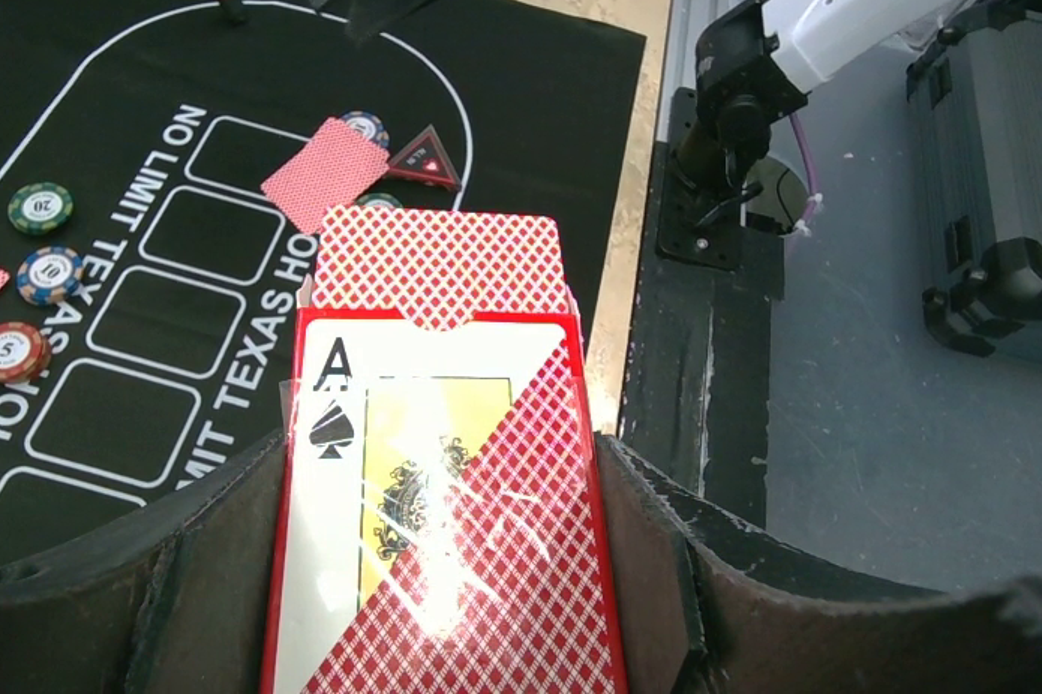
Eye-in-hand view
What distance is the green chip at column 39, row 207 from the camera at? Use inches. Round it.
~18 in
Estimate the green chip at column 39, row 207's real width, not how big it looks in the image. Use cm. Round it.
~4 cm
